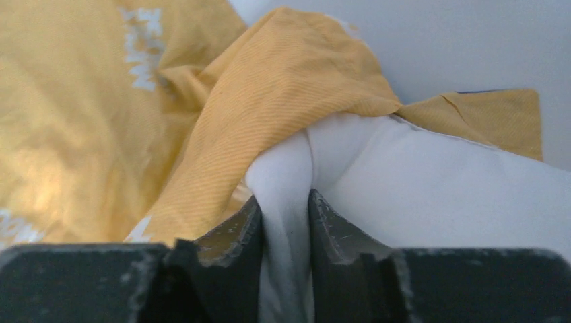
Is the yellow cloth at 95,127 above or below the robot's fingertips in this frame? above
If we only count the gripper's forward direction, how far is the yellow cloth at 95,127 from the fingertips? 15.7 centimeters
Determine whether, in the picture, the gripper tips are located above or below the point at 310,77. below
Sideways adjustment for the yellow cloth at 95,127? 21.8 centimeters left
